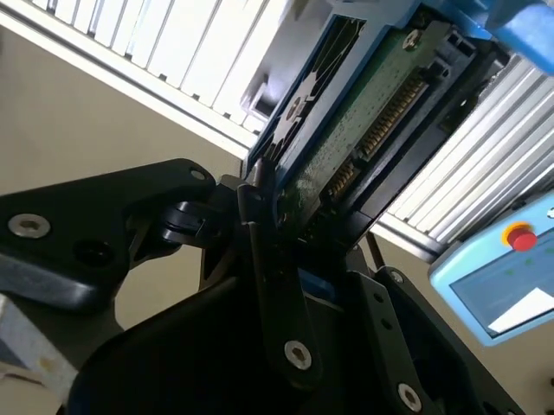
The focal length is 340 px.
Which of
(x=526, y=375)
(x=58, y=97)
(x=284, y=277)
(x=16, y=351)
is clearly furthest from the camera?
(x=526, y=375)

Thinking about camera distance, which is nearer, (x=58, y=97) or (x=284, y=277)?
(x=284, y=277)

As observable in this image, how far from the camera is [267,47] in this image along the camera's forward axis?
1.176ft

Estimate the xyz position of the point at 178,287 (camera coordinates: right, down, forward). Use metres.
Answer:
(-0.444, 0.377, 1.579)

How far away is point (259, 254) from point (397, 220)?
1.363ft

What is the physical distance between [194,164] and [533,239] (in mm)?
460

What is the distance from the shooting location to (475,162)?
0.419 metres

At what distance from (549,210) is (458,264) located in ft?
0.405

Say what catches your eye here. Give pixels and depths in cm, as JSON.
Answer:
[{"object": "disk", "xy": [363, 130], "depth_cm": 10.3}]

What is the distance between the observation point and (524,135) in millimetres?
399

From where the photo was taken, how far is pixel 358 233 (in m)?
0.113

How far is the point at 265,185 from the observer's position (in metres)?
0.135

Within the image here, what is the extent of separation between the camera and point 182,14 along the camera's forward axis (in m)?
0.345

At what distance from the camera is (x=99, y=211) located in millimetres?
78

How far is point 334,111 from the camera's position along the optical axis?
124 mm

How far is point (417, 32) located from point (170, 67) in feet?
1.093

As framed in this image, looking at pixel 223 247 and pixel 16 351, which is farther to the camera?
pixel 223 247

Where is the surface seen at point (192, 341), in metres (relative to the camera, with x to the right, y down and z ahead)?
(-0.016, 0.027, 0.067)
